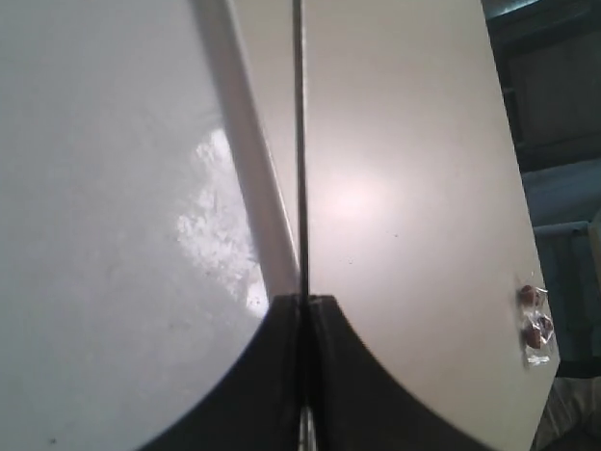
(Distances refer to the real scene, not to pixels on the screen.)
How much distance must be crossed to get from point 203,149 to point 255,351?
0.467 ft

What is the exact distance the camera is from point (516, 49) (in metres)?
2.015

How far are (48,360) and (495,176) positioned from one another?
1.786ft

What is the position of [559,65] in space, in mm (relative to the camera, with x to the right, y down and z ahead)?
(1032, -641, 1890)

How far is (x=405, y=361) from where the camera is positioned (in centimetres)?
33.5

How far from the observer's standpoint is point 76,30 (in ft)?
0.572

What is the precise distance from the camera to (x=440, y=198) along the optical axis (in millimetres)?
432

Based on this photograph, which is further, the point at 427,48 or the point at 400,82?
the point at 427,48

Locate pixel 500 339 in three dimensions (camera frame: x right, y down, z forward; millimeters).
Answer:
(206, 117, 501)

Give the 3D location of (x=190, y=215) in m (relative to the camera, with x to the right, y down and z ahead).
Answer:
(-0.047, -0.004, 0.203)

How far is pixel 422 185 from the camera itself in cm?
40.6

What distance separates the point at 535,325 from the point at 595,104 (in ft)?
5.098

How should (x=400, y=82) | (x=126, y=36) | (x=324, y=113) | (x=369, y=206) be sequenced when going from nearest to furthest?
(x=126, y=36) → (x=324, y=113) → (x=369, y=206) → (x=400, y=82)

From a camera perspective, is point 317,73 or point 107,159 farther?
point 317,73

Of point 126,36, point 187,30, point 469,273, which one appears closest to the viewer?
point 126,36

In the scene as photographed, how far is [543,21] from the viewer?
1.977 m

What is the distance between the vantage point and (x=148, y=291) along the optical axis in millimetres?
182

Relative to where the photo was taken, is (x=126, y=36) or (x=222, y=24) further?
(x=222, y=24)

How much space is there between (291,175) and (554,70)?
201.2 cm

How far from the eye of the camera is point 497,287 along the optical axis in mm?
522

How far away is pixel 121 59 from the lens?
18.7cm

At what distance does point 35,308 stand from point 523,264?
598 millimetres

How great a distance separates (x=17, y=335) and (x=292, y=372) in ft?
0.341
